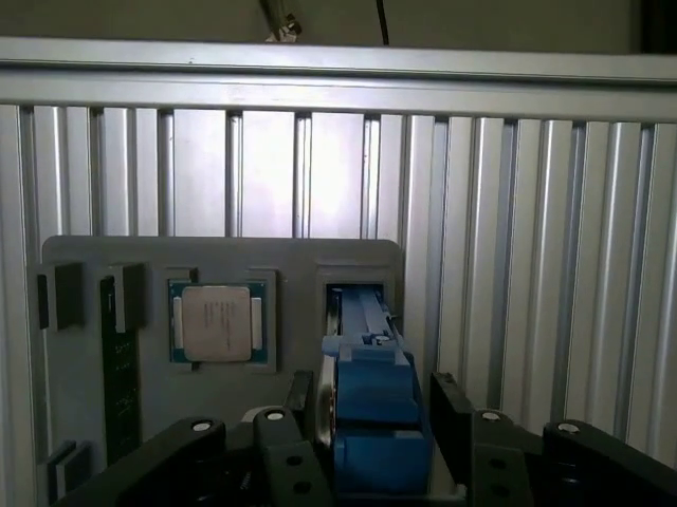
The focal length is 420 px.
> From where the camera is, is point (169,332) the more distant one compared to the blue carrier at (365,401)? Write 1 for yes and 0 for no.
1
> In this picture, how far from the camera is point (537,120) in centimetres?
23.5
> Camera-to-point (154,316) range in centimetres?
23.3
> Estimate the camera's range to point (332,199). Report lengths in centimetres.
23.7
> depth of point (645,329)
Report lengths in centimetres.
24.6
